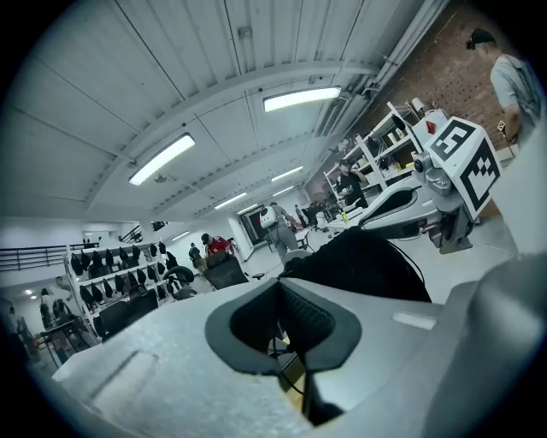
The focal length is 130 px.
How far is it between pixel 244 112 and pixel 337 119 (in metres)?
1.989

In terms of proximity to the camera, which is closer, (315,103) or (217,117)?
(217,117)

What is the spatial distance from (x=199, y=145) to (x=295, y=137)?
2.213 meters

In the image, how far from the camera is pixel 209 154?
2234 millimetres

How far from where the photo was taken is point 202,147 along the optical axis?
1.953m

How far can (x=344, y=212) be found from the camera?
1.445m

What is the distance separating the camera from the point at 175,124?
1.243 meters

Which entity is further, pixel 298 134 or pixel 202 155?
pixel 298 134

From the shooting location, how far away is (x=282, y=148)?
2975 mm

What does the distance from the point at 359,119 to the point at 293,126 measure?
1.626 m

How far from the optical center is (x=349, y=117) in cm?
235.6

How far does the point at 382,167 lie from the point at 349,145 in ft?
3.265

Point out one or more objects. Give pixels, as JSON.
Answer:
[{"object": "bag", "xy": [367, 265]}]

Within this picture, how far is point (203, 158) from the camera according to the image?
2.259 metres

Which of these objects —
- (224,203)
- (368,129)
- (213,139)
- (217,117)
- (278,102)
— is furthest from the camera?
(224,203)

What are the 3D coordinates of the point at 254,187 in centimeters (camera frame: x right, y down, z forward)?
(-76.2, -96.8, 449.6)

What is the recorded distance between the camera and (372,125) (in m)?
2.086

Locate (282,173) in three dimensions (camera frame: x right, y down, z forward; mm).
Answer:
(233, -1448, 4347)
